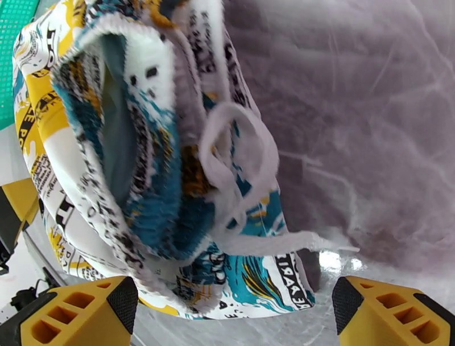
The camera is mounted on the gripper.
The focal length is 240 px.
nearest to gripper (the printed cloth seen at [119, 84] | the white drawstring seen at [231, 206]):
The white drawstring.
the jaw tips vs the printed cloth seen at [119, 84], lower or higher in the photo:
Lower.
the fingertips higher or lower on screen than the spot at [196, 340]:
Higher.
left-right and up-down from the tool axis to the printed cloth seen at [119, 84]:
Left by 2.0 inches, up by 3.1 inches.
